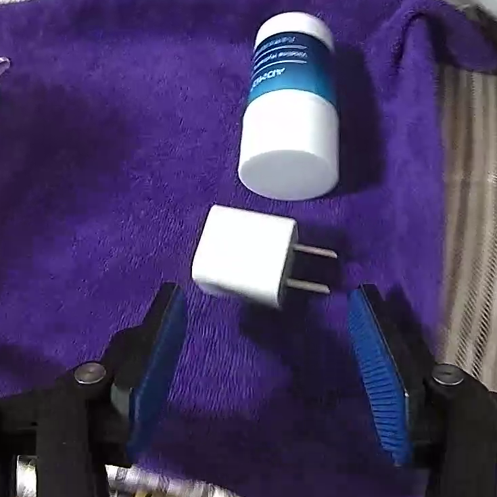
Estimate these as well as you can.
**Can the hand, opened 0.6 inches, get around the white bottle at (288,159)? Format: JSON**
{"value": false}

